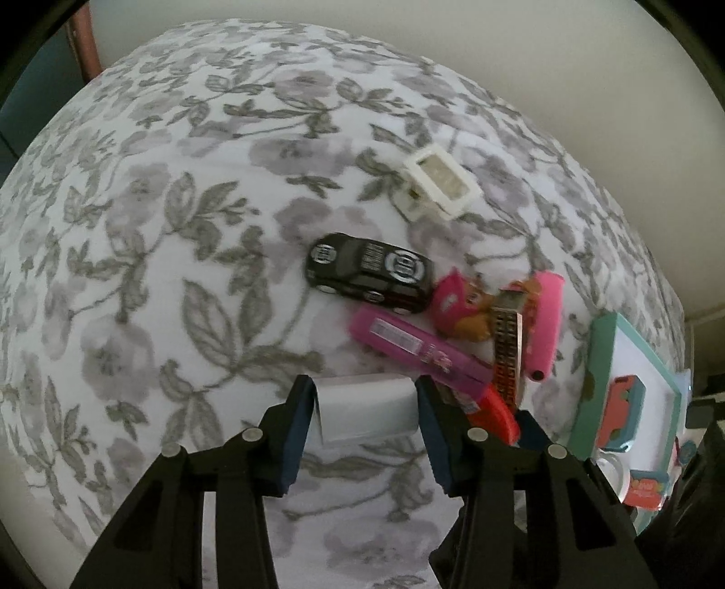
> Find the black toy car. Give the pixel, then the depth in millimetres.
(369, 272), 138mm
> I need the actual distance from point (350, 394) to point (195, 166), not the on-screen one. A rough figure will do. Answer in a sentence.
The distance is about 196mm.
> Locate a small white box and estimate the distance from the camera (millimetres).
(363, 410), 104mm
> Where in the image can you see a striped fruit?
I can't find the striped fruit in this picture.
